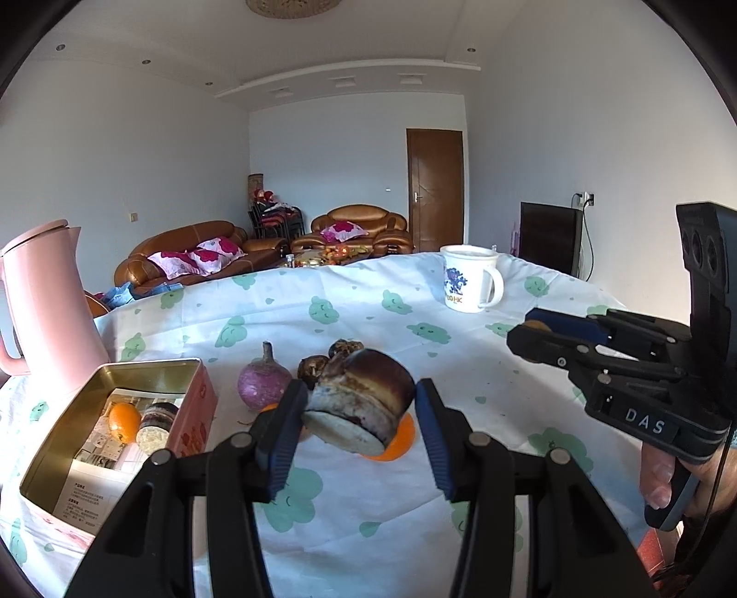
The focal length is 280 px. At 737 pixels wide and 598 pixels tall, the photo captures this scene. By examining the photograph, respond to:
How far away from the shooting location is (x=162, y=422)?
0.167m

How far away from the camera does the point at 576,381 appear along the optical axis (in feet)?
0.342

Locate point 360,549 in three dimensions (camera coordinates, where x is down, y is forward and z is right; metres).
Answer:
(0.137, 0.121, 0.000)

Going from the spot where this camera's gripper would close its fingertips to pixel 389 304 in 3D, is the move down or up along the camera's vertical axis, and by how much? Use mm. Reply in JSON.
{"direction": "up", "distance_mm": 52}

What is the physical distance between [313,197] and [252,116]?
1968mm

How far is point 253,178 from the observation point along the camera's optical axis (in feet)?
13.389

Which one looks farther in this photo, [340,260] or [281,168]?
[281,168]

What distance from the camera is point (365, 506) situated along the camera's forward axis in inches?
5.98

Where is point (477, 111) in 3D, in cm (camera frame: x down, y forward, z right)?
(-276.4, 283.3, 158.7)

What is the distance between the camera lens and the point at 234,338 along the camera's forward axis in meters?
0.370

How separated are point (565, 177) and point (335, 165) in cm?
342.1

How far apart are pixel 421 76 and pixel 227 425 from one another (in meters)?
4.359

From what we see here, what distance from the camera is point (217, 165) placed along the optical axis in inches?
126.73

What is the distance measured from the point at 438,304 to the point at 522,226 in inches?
70.17

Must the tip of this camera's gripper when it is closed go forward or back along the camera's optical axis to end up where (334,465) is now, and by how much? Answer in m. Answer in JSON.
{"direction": "forward", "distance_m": 0.054}

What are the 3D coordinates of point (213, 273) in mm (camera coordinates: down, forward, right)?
(-382, 2315, -1345)

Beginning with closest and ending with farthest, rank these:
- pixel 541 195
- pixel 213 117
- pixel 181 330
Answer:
1. pixel 181 330
2. pixel 541 195
3. pixel 213 117

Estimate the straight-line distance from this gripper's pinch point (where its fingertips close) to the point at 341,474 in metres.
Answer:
0.092

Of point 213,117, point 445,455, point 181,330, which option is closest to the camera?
point 445,455

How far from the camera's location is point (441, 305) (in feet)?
1.541

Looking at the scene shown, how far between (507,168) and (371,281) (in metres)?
2.861

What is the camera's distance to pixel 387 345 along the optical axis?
343 millimetres

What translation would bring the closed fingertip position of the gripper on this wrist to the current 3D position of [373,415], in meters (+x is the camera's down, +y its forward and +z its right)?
(0.000, -0.038, 0.005)

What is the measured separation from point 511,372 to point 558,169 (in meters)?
2.053

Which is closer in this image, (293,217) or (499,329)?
(499,329)

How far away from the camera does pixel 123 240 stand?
1.910m

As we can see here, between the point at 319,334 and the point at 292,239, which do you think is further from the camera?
the point at 292,239
